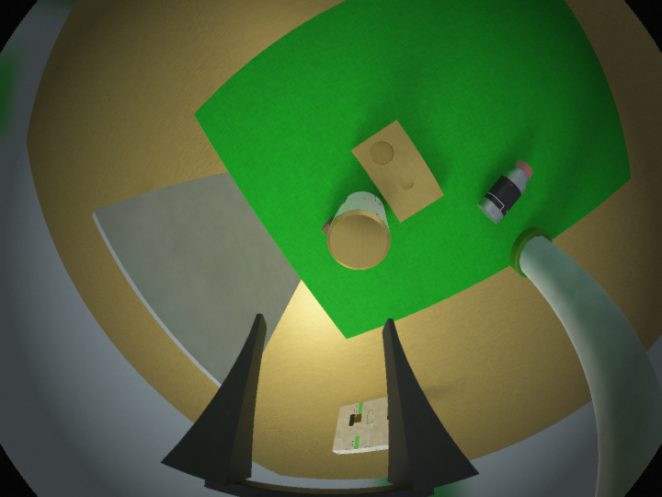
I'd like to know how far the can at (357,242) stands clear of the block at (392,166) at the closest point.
about 7 millimetres
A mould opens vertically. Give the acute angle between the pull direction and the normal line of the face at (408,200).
about 0 degrees
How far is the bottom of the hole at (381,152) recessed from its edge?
about 13 millimetres
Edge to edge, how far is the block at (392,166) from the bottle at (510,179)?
about 56 millimetres
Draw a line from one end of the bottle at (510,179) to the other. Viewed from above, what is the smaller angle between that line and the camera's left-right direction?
about 53 degrees
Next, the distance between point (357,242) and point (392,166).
about 131 millimetres
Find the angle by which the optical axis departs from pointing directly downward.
about 25 degrees
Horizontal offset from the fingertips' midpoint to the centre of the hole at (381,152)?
about 91 millimetres
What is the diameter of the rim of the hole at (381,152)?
about 32 millimetres
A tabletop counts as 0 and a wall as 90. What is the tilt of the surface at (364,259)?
about 0 degrees
